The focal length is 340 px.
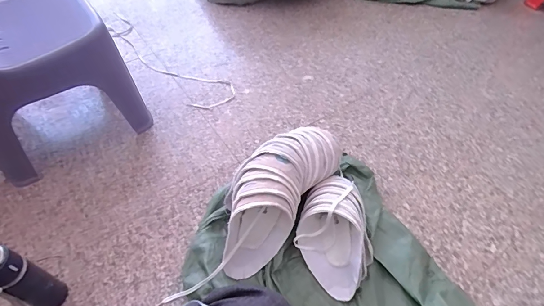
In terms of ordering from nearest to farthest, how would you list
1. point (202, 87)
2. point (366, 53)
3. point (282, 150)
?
1. point (282, 150)
2. point (202, 87)
3. point (366, 53)

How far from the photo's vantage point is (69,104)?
106.2 centimetres

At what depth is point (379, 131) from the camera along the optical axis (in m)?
1.11

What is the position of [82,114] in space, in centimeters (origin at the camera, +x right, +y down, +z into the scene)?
(-58.3, -11.9, 105.6)

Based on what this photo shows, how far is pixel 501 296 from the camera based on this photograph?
81.1 centimetres

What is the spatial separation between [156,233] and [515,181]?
1007 millimetres

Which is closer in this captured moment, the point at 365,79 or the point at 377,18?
the point at 365,79

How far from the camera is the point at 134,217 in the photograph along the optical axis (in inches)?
34.79

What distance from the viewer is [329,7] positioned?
1.54 m

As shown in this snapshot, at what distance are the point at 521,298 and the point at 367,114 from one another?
2.100 feet

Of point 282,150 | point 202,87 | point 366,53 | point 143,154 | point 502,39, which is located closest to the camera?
point 282,150

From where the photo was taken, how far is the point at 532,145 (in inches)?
43.61

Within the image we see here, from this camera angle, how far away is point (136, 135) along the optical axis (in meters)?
1.03

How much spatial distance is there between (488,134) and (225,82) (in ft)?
2.93

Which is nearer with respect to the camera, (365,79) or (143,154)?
(143,154)

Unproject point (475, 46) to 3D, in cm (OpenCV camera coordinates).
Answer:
(86.0, -45.0, 144.3)

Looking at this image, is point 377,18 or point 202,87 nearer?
point 202,87

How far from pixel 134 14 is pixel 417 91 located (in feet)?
3.68

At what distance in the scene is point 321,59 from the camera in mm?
1316

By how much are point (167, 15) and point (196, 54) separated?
261 millimetres

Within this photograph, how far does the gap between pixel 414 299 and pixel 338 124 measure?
559 mm

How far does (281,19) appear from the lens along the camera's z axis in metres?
1.45

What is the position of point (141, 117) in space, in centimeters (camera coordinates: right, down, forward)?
(-39.3, -10.8, 103.1)
